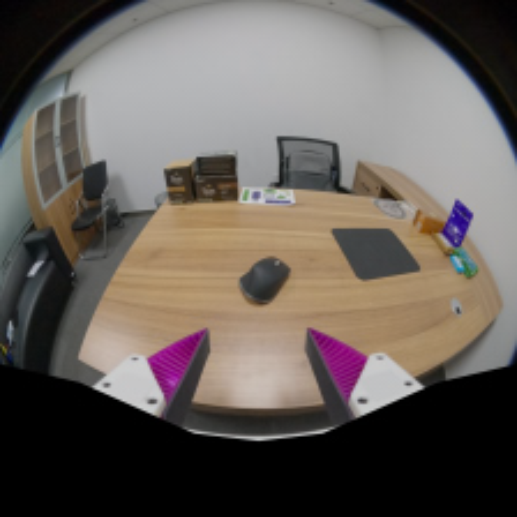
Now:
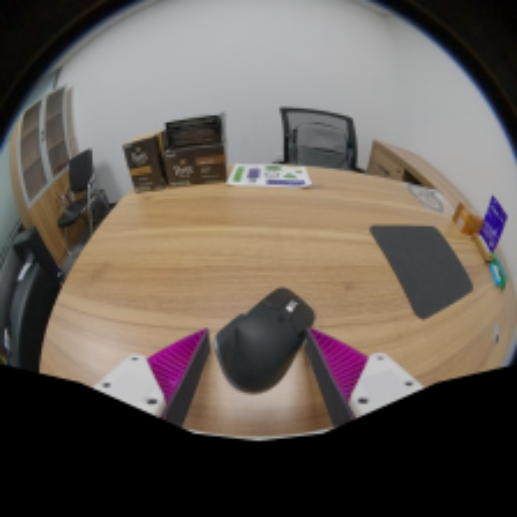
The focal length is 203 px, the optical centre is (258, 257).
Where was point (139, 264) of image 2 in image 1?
[186, 248]
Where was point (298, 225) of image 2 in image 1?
[284, 228]
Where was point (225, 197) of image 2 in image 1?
[237, 210]
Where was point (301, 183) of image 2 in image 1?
[288, 202]
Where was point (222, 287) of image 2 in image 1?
[240, 259]
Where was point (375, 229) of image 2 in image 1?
[335, 231]
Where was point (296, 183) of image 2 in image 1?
[285, 202]
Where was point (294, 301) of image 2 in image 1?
[279, 261]
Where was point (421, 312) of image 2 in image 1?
[362, 276]
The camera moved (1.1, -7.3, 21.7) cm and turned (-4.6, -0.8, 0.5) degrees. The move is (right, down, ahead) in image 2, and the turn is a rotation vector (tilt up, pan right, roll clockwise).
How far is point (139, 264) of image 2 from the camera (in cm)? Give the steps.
Same point in image 1: (186, 248)
Lens distortion: too large to triangulate
Depth ≈ 28.3 cm
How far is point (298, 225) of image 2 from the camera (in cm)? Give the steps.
Same point in image 1: (284, 228)
Lens distortion: small
With the camera's turn undone = (284, 228) rotated by (4.6, 0.8, -0.5) degrees = (287, 211)
Disparity in y = 211 - 225 = -14 px
Pixels from centre = 211 - 257 = -46 px
Depth = (focal length · move down - pixels from centre · move ahead) / disparity = (203 · (-7.3) - (-46) · 21.7) / (-14) = (-1481.9 - (-998.2)) / (-14) = -483.7 / (-14) = 34.5 cm
